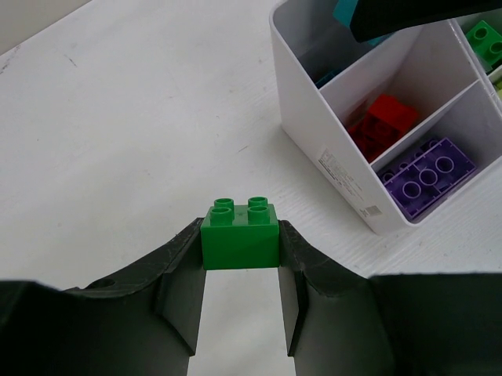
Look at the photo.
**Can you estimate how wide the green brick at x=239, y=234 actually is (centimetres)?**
It's about 3.1 centimetres across.

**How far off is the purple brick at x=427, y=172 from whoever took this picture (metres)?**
0.228 metres from the camera.

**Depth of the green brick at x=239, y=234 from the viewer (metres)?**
I'd say 0.122 metres.

